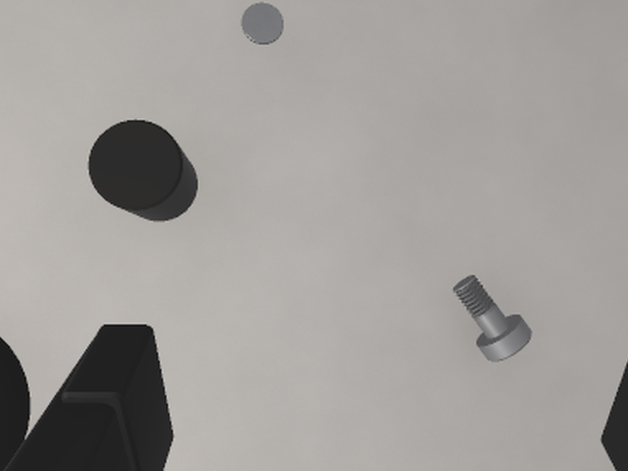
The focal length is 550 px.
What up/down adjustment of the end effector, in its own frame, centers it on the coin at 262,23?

0.027 meters up.

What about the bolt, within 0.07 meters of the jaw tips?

No.

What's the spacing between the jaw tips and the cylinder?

About 0.136 meters.

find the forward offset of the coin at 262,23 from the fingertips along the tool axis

About 0.195 meters.

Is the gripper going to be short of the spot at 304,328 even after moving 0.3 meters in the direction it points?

No.

